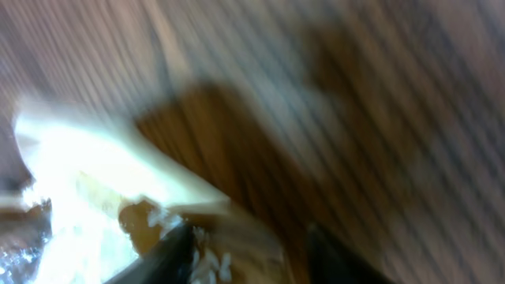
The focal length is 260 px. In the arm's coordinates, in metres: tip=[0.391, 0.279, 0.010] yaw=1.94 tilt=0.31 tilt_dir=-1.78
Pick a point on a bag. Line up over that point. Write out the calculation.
Bag: pixel (94, 189)
Spot straight below the gripper: (258, 216)
Offset right in the image: about -0.076 m
Offset up in the image: about 0.005 m
Image right, in the arm's axes = (cos(yaw), sin(yaw)) = (cos(1.94), sin(1.94)) = (-0.361, 0.933)
Image up, in the arm's axes = (-sin(yaw), cos(yaw)) = (-0.933, -0.361)
Move = offset right * image right + offset up * image up = -0.076 * (-0.361, 0.933) + 0.005 * (-0.933, -0.361) = (0.023, -0.073) m
Goal = tip + move = (0.391, 0.279) + (0.023, -0.073) = (0.414, 0.206) m
Distance to move = sqrt(0.023^2 + (-0.073)^2) = 0.077 m
Lined up already (within 0.02 m)? 0.077 >= 0.02, so no
